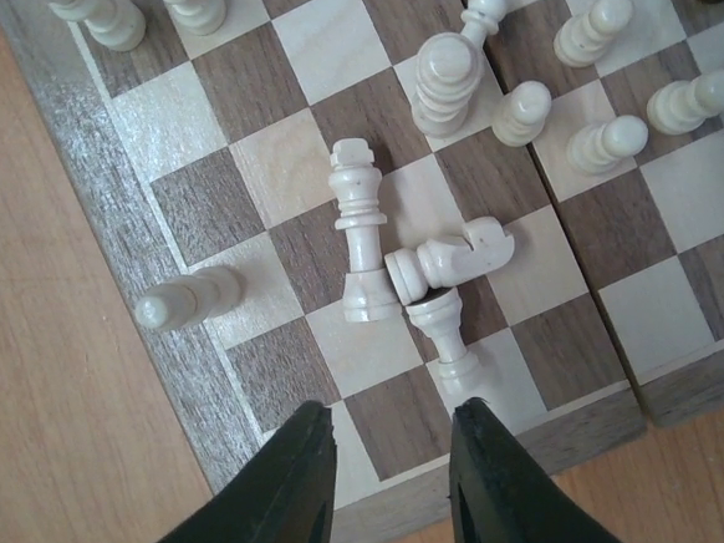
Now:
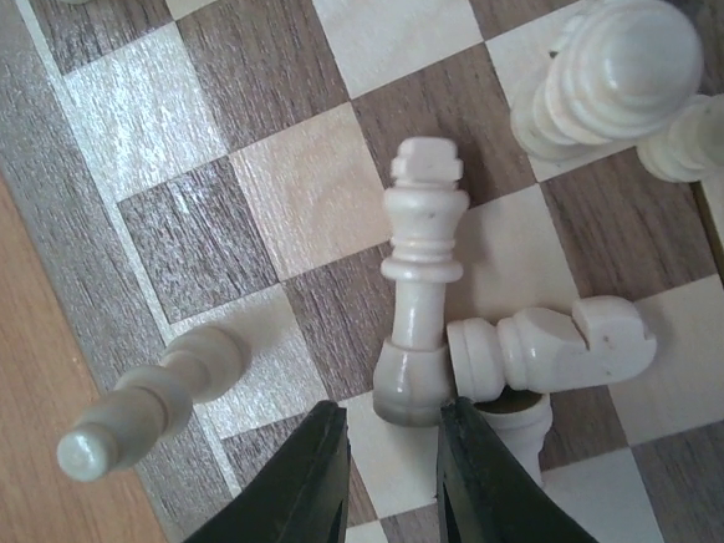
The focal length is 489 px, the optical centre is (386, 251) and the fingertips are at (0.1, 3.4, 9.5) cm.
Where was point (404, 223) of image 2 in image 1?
[343, 192]
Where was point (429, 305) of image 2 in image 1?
[369, 241]
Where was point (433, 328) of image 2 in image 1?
[374, 255]
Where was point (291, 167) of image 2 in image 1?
[271, 151]
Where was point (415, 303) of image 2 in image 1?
[360, 241]
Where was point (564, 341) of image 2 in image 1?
[456, 247]
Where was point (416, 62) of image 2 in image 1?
[350, 80]
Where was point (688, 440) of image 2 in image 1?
[546, 318]
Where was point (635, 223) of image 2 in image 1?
[495, 175]
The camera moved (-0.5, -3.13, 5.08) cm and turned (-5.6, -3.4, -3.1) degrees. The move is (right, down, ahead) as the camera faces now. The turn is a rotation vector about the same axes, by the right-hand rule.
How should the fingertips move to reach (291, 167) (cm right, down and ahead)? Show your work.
In image 1: (271, 151)
Lens distortion: small
Corrected for the turn = (271, 151) rotated by (5.6, 3.4, 3.1) degrees = (306, 96)
Disparity in y = 96 - 167 = -71 px
Pixels from centre = 96 - 251 = -155 px
Depth = (focal length * move down - pixels from centre * move ahead) / disparity = (489 * (-3.13) - (-155) * 5.08) / (-71) = (-1530.57 - (-787.4)) / (-71) = -743.17 / (-71) = 10.5 cm
Right of the camera = (x - centre x) * depth / focal length = (291 - 386) * 10.5 / 489 = -2.0 cm
Down from the camera = (y - centre y) * depth / focal length = (167 - 251) * 10.5 / 489 = -1.8 cm
Offset = (right, down, depth) - fingertips = (-2.0, -1.8, 10.5) - (0.1, 3.4, 9.5) = (-2.1, -5.2, 1.0) cm
Would the fingertips close on that exact spot? no
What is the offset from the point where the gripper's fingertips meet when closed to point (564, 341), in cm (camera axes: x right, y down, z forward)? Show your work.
In image 1: (456, 247)
Lens distortion: small
Corrected for the turn = (456, 247) rotated by (5.6, 3.4, 3.1) degrees = (488, 203)
Disparity in y = 203 - 341 = -138 px
Pixels from centre = 203 - 251 = -48 px
Depth = (focal length * move down - pixels from centre * move ahead) / disparity = (489 * (-3.13) - (-48) * 5.08) / (-138) = (-1530.57 - (-243.84)) / (-138) = -1286.73 / (-138) = 9.3 cm
Right of the camera = (x - centre x) * depth / focal length = (564 - 386) * 9.3 / 489 = 3.4 cm
Down from the camera = (y - centre y) * depth / focal length = (341 - 251) * 9.3 / 489 = 1.7 cm
Offset = (right, down, depth) - fingertips = (3.4, 1.7, 9.3) - (0.1, 3.4, 9.5) = (3.3, -1.7, -0.2) cm
Would the fingertips close on that exact spot? maybe
